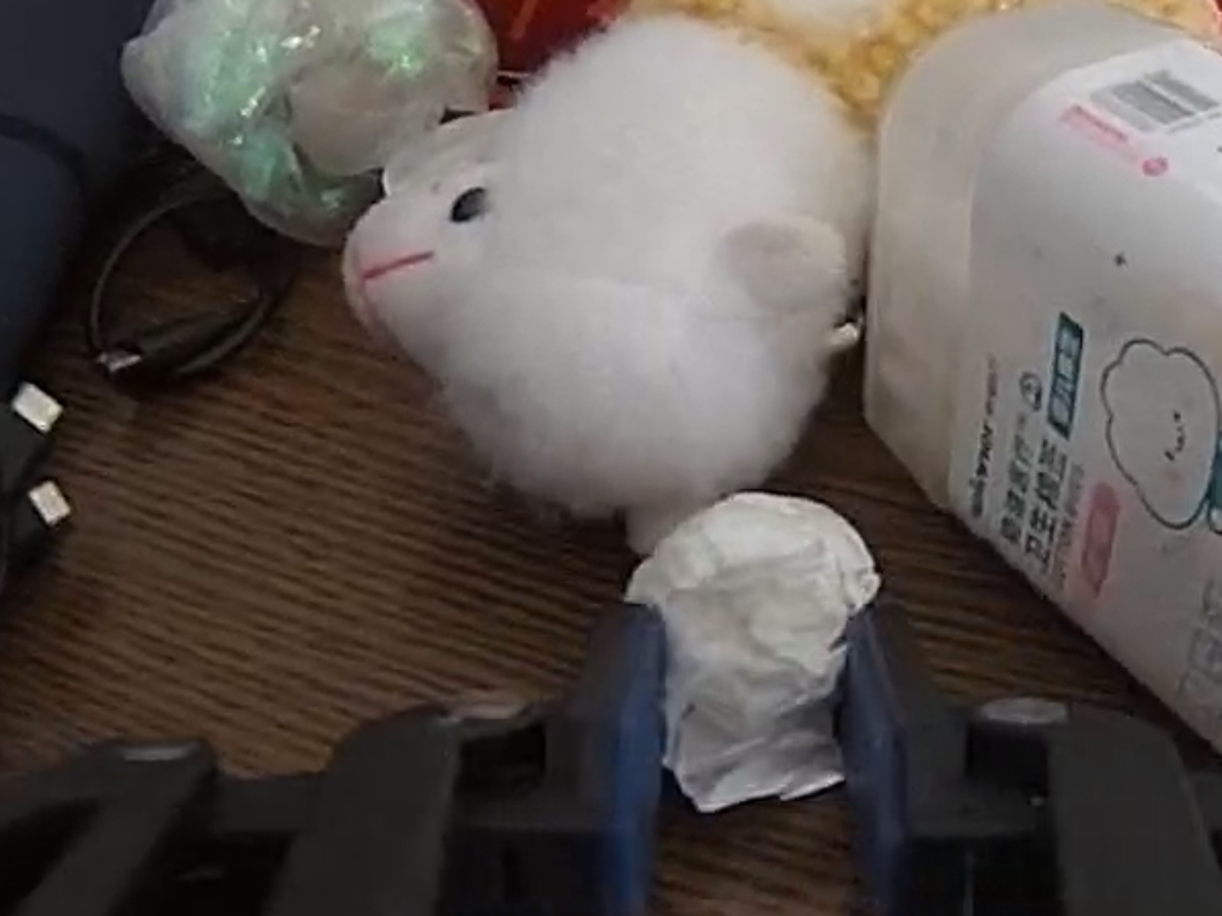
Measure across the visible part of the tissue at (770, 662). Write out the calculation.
True size ~ 3.0 cm
Endpoints: (732, 497), (801, 796)
Size in pixels = sqrt((801 - 732)**2 + (796 - 497)**2) = 307 px
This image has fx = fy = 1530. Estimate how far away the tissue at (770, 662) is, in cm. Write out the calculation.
Distance from the camera = focal length * true size / size in pixels = 1530 * 3.0 / 307 = 15.0 cm
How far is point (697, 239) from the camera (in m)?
0.182
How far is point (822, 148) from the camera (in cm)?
19.6
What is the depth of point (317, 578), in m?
0.197
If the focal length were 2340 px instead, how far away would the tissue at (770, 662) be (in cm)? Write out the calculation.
Distance from the camera = focal length * true size / size in pixels = 2340 * 3.0 / 307 = 22.9 cm
